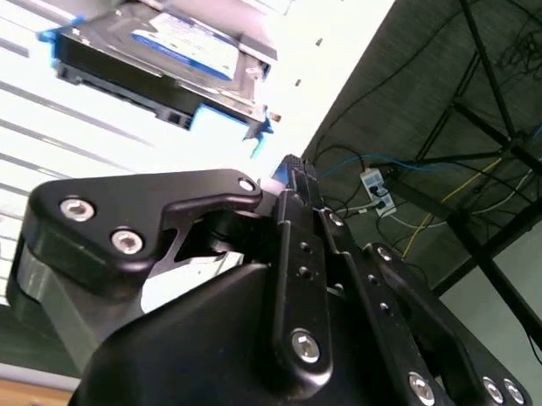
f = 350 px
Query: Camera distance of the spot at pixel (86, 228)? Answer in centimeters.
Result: 7.0
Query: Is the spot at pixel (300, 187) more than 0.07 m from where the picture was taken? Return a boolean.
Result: true
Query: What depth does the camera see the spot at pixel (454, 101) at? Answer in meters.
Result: 1.169
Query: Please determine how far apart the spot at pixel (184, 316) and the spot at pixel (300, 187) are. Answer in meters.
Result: 0.088
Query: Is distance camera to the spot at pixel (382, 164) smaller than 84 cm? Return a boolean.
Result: false
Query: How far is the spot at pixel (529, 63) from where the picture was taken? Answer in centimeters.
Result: 111.5
